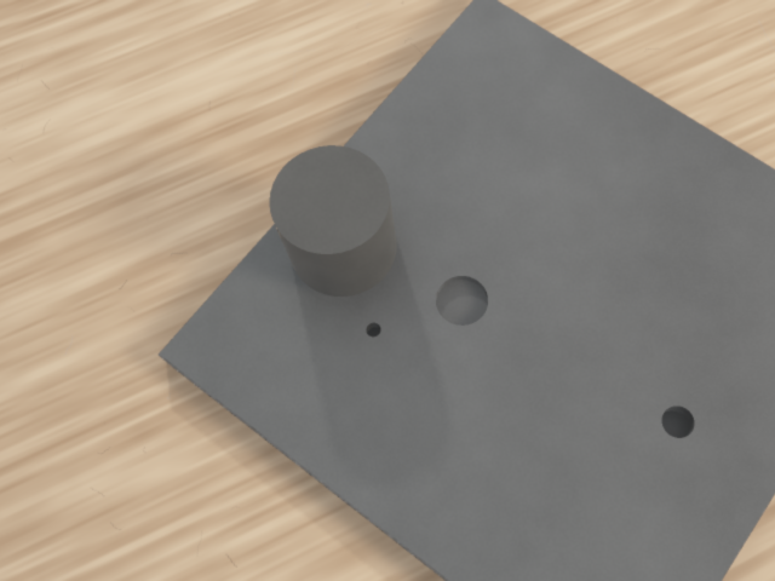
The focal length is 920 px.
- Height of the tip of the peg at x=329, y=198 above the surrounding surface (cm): 4
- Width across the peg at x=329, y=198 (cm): 4
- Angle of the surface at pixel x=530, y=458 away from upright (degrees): 90
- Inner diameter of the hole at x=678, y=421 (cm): 1
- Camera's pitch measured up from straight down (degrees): 21
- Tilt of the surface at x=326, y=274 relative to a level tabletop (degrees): 90
